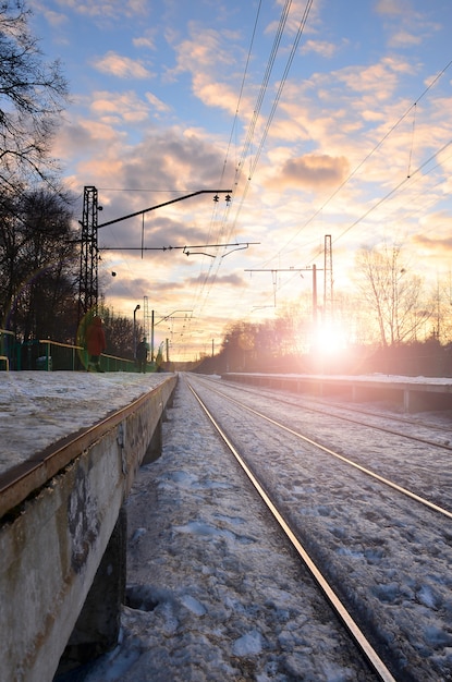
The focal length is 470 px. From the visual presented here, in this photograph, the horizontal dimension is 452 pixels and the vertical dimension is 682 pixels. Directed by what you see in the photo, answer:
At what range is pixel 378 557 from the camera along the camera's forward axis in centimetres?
382

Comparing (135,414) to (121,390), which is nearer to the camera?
(135,414)

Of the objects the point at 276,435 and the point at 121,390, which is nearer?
the point at 121,390

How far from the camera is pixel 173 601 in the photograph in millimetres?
3158

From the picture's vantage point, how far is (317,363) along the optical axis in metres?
41.2

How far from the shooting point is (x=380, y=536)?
4.24 metres

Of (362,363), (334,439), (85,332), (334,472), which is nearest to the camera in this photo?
(334,472)

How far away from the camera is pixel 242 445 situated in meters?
9.38

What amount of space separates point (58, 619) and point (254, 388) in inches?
1385

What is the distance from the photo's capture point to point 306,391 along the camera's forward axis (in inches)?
1088

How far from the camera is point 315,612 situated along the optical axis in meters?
3.02

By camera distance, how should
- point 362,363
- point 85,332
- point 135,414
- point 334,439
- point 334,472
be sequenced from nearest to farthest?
point 135,414, point 334,472, point 334,439, point 85,332, point 362,363

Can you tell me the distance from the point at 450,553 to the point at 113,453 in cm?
298

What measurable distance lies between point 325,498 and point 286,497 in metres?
0.45

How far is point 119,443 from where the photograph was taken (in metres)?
2.85

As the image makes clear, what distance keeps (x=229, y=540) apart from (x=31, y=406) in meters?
2.12

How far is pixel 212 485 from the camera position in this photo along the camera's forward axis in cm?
614

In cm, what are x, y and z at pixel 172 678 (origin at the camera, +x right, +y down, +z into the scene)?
(-27, 172, 240)

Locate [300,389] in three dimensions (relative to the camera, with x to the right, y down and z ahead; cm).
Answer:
(444, 291, 2819)

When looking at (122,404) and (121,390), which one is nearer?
(122,404)

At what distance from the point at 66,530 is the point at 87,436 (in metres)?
0.48

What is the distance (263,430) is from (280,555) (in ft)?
24.5

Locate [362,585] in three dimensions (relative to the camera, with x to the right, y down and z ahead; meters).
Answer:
(0.97, 1.75, 3.36)
